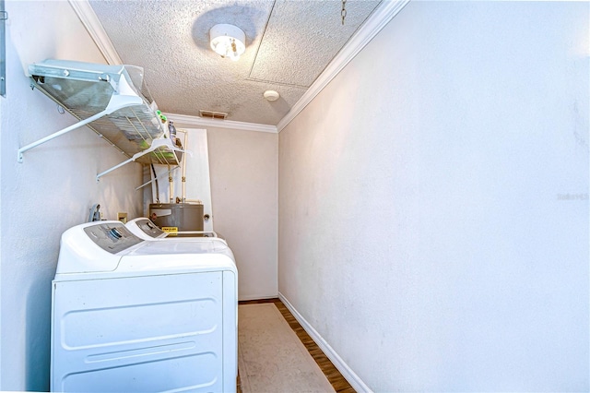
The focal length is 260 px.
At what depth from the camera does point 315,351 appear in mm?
2258

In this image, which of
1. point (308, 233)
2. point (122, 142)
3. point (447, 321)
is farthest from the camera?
point (308, 233)

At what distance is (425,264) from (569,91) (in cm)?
81

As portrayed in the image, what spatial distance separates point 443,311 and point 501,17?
3.87ft

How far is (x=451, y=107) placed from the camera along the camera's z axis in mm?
1125

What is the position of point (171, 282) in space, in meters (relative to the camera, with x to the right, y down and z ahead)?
(-0.55, 0.38, 1.14)

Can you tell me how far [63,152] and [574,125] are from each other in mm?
2042

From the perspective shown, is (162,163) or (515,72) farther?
(162,163)

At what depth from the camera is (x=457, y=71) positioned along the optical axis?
43.1 inches

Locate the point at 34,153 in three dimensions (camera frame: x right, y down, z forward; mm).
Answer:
(-1069, -176, 1058)

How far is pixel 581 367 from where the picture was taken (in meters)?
0.73

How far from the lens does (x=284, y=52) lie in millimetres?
1929

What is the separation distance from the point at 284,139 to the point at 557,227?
294cm

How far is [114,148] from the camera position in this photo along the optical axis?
202cm

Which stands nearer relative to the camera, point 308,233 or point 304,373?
point 304,373

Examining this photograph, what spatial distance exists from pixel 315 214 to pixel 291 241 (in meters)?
0.80

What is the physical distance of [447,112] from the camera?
44.9 inches

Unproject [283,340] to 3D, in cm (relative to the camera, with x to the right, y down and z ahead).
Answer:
(-11, 136, 242)

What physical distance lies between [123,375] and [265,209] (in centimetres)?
264

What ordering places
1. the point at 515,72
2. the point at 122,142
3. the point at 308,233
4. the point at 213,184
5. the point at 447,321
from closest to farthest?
1. the point at 515,72
2. the point at 447,321
3. the point at 122,142
4. the point at 308,233
5. the point at 213,184

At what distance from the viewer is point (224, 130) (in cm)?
346

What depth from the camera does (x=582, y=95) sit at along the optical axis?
740 millimetres

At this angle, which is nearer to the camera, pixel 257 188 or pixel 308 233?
pixel 308 233
